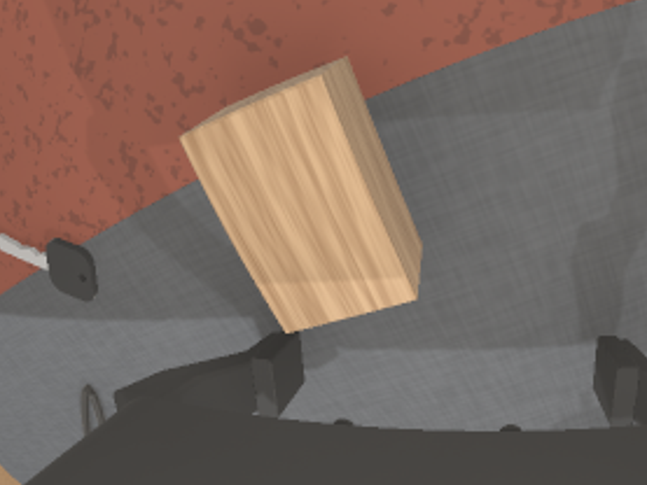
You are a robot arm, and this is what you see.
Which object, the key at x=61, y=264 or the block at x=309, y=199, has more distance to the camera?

key

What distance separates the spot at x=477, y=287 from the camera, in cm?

15.0

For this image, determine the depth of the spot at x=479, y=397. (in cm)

17.3

